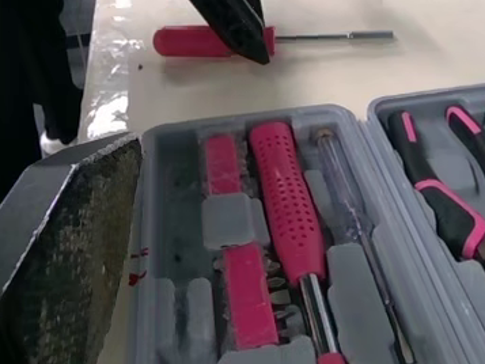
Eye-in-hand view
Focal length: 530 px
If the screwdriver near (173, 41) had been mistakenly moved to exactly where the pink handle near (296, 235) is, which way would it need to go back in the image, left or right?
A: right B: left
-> B
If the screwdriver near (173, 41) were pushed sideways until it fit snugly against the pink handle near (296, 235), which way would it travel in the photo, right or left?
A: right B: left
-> A
